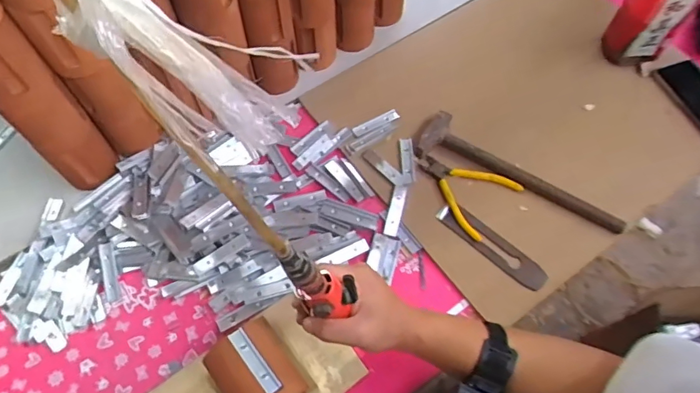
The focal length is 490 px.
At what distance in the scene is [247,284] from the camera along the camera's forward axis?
0.656m

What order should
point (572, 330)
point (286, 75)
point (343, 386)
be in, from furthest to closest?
point (572, 330), point (286, 75), point (343, 386)

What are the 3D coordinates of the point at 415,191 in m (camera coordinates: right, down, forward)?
(0.094, -0.007, 0.705)

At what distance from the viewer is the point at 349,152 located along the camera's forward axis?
2.458ft

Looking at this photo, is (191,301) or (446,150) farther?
(446,150)

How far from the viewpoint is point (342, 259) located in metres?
0.675

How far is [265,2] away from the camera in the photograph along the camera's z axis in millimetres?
638

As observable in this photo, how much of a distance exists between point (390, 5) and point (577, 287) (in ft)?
2.784

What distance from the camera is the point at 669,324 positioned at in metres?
1.029

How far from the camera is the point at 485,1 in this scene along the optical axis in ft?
3.110

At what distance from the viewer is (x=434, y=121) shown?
0.733 meters

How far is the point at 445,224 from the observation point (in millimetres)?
690

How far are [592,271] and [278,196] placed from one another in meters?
0.918

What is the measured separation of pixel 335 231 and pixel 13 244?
443 millimetres

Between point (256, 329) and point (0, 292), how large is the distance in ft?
1.182

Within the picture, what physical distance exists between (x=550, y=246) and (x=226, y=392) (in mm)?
473

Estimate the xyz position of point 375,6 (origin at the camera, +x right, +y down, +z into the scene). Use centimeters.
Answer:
(4.1, -30.6, 79.3)

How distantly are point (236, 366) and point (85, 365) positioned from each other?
225 millimetres

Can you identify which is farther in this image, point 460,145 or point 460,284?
point 460,145

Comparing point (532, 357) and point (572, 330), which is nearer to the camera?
point (532, 357)

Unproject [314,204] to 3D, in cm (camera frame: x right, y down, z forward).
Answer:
(-5.2, 1.2, 70.8)

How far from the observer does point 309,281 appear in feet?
1.403

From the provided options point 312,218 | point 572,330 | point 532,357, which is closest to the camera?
point 532,357
